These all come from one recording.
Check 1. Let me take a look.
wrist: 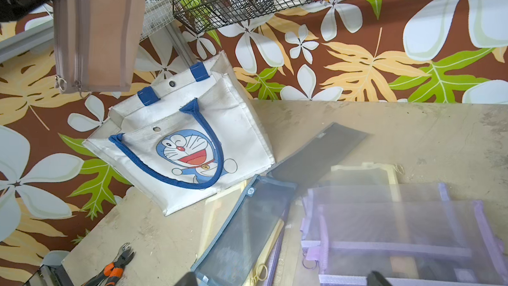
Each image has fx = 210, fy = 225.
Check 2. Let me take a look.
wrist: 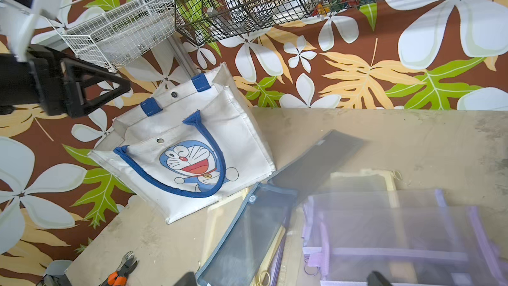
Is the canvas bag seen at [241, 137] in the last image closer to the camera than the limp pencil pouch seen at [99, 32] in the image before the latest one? No
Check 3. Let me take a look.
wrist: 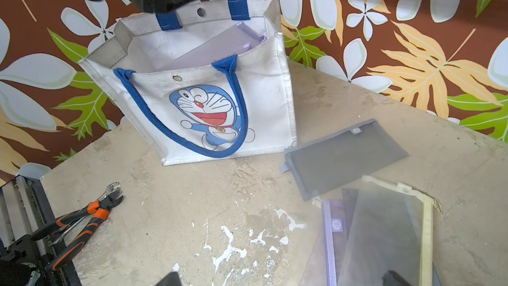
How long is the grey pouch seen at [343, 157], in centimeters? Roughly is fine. About 23 cm
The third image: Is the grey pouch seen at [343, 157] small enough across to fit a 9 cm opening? No
